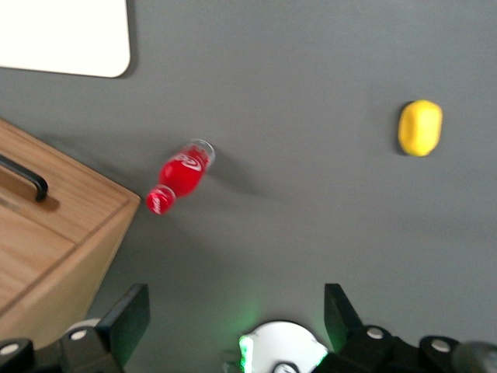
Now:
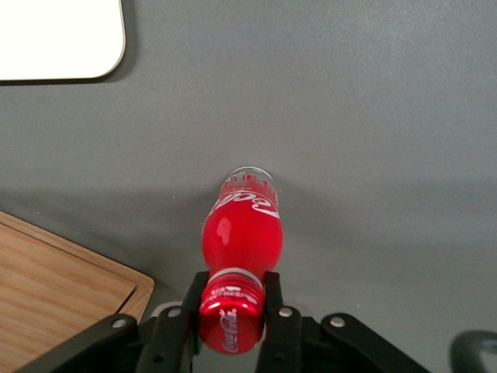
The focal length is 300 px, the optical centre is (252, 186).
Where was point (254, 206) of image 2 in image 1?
[183, 163]
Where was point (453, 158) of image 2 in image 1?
[315, 146]
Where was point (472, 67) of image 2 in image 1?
[328, 97]
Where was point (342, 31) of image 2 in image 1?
[255, 67]
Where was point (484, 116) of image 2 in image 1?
[334, 125]
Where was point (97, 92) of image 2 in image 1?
[112, 84]
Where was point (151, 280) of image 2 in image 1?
[138, 197]
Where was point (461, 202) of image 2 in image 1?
[320, 172]
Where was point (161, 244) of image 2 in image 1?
[146, 177]
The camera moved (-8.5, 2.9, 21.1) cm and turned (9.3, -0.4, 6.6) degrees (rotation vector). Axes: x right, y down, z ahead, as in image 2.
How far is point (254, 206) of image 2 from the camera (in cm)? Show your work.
Same point in image 1: (183, 163)
Lens distortion: small
Without the rotation = (183, 163) rotated by (-9.3, 0.4, -6.6) degrees = (186, 220)
Disparity in x = 186 − 254 = -68 px
Pixels from centre = 186 − 252 = -66 px
Depth = (focal length × move right − pixels from centre × move ahead) ÷ disparity = (300 × (-8.5) − (-66) × 21.1) ÷ (-68) = (-2550 − (-1392.6)) ÷ (-68) = -1157.4 ÷ (-68) = 17.0 cm
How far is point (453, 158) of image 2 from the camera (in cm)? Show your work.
Same point in image 1: (315, 146)
Lens distortion: small
Without the rotation = (315, 146) rotated by (-9.3, 0.4, -6.6) degrees = (314, 188)
Disparity in x = 314 − 453 = -139 px
Pixels from centre = 314 − 252 = 62 px
Depth = (focal length × move right − pixels from centre × move ahead) ÷ disparity = (300 × (-8.5) − 62 × 21.1) ÷ (-139) = (-2550 − 1308.2) ÷ (-139) = -3858.2 ÷ (-139) = 27.8 cm
